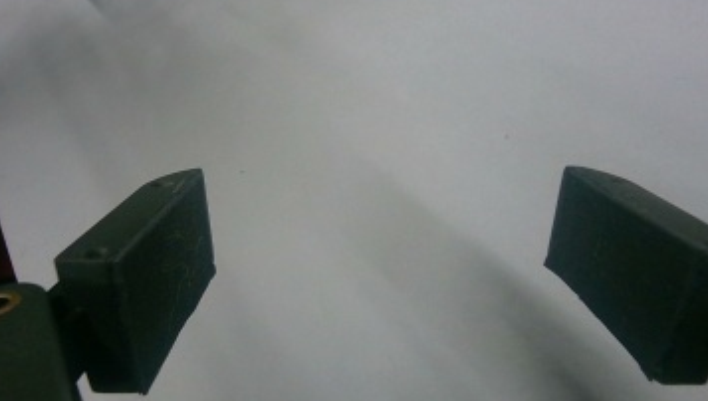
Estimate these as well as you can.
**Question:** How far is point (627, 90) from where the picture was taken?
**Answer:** 147mm.

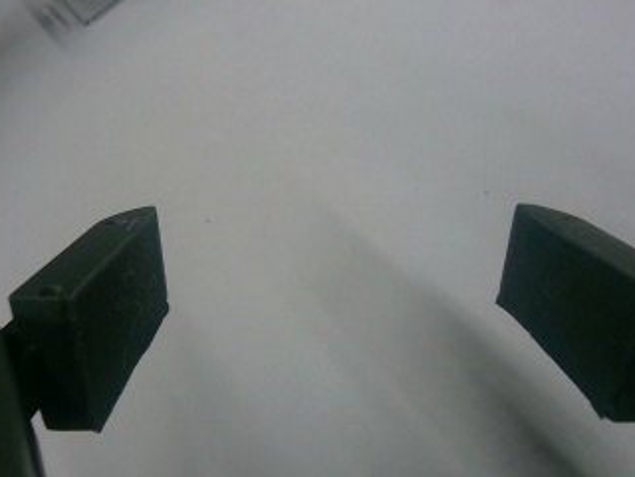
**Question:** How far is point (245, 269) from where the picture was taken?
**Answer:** 164mm.

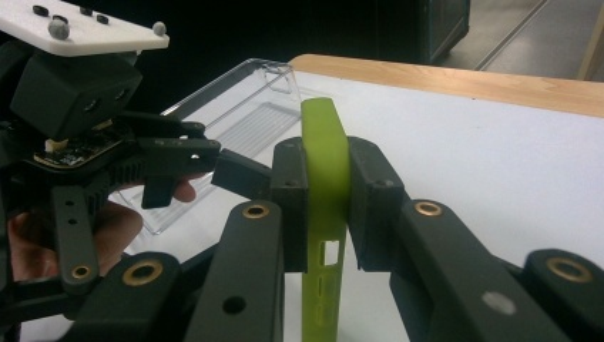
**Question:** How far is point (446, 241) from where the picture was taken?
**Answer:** 63mm.

